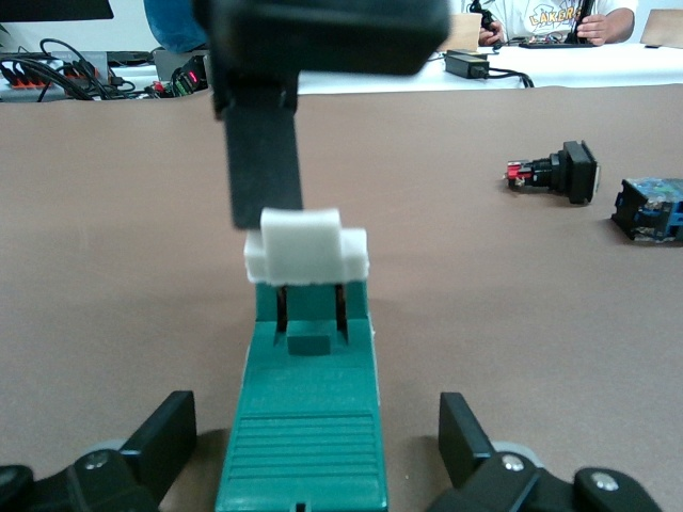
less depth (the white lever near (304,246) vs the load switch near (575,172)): the white lever
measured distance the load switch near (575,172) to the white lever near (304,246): 24.8 cm
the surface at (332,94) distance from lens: 64.5 cm
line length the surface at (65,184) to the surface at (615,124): 58.6 cm
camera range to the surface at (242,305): 21.0 cm
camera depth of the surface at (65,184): 34.8 cm
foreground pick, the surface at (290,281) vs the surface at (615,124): the surface at (290,281)
